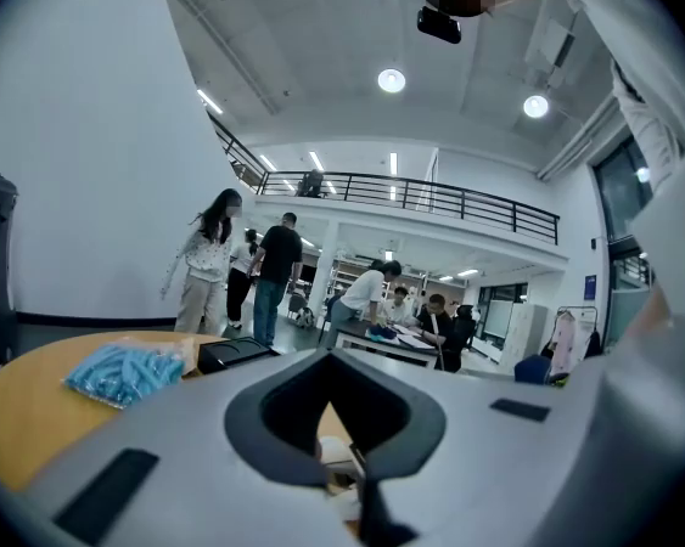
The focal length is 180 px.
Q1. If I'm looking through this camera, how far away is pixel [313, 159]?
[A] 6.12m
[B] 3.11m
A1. A

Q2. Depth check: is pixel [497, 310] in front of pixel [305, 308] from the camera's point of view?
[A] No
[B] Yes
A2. A

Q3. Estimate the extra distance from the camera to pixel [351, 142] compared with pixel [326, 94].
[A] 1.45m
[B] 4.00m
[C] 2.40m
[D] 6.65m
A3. A

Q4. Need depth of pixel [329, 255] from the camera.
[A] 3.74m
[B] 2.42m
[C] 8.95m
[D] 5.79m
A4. A

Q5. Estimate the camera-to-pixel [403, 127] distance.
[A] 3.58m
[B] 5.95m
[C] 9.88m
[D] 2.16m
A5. A

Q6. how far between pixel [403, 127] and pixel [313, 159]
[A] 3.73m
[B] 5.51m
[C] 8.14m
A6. A

